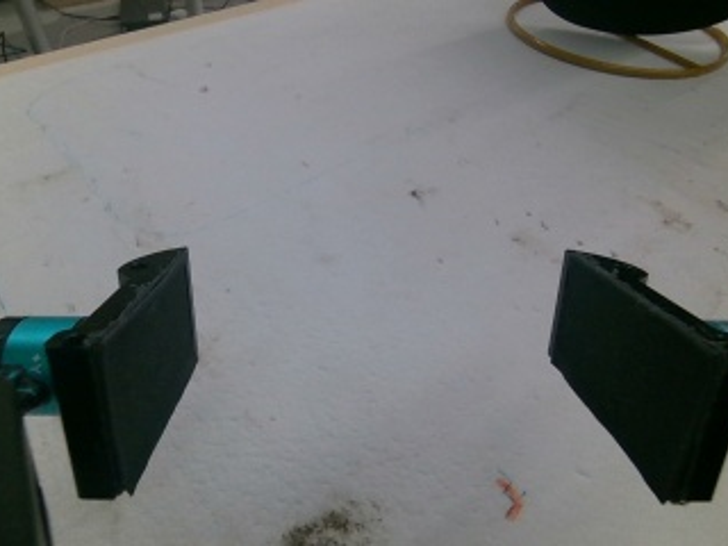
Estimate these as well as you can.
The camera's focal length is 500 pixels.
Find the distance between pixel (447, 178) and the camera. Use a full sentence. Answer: The camera's distance to pixel (447, 178) comes out to 9.9 inches.
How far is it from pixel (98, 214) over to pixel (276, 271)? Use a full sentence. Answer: distance from pixel (98, 214) to pixel (276, 271) is roughly 3.5 inches
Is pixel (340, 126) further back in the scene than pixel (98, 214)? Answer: yes
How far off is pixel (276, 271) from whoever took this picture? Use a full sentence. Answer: Looking through the camera, pixel (276, 271) is about 7.8 inches away.
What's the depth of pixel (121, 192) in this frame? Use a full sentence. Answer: The image puts pixel (121, 192) at a depth of 9.0 inches.
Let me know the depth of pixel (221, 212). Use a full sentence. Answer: The depth of pixel (221, 212) is 8.7 inches.
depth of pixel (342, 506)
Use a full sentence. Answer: The range from the camera to pixel (342, 506) is 5.4 inches.
